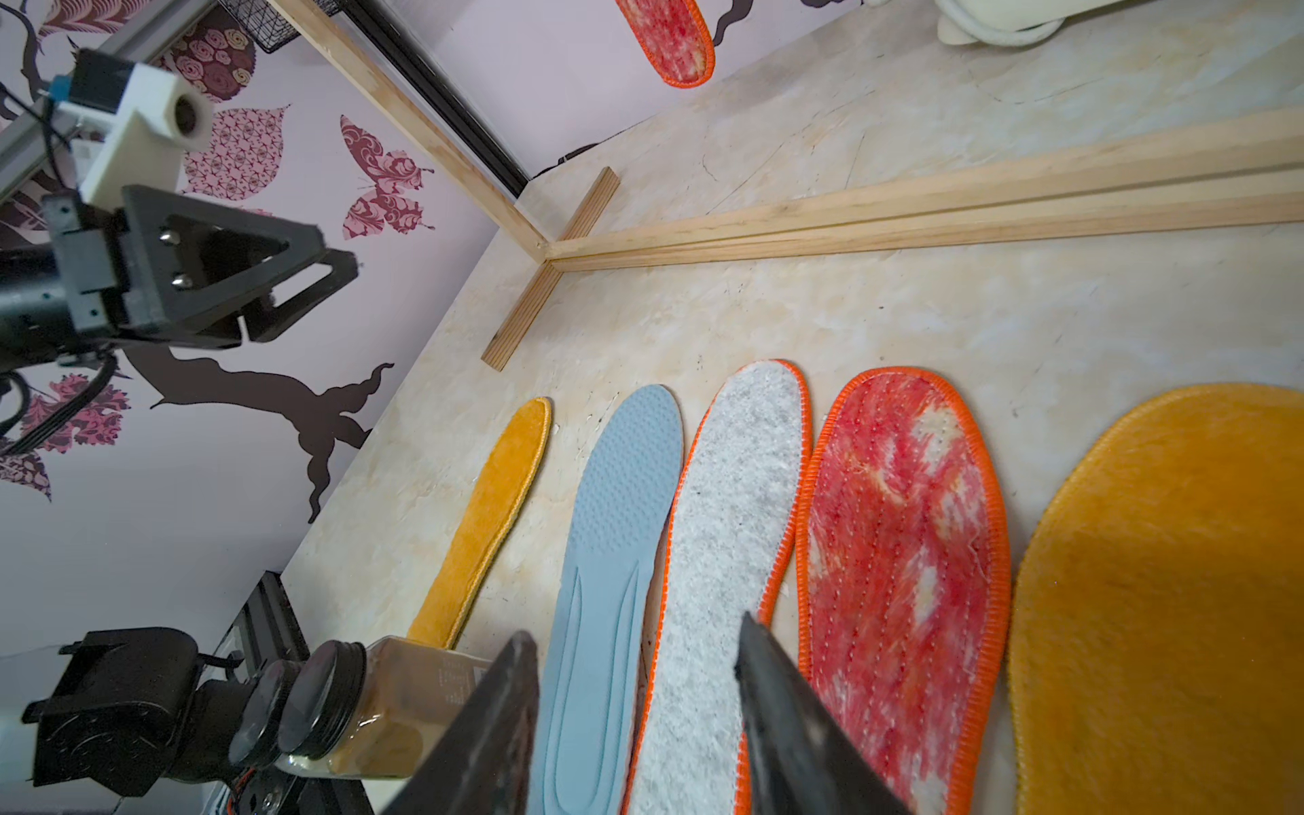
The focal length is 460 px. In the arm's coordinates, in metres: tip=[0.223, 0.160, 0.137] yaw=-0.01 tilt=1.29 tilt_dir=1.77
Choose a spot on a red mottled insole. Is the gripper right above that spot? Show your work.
Red mottled insole: at (903, 547)
Spot straight below the gripper: (834, 741)
Error right in the image ≈ 0.044 m
Error up in the image ≈ 0.055 m
Image right, in the arm's axes = (cos(yaw), sin(yaw)) = (cos(-0.01), sin(-0.01)) = (1.000, -0.010)
Image up, in the arm's axes = (-sin(yaw), cos(yaw)) = (0.010, 1.000)
Move = error right × image right + error up × image up = 0.044 × (1.000, -0.010) + 0.055 × (0.010, 1.000) = (0.045, 0.055) m
Goal = tip + move = (0.223, 0.160) + (0.045, 0.055) = (0.268, 0.215) m
Length of the move = √(0.045² + 0.055²) = 0.071 m
Lined up (within 0.02 m)? 0.071 ≥ 0.02, so no
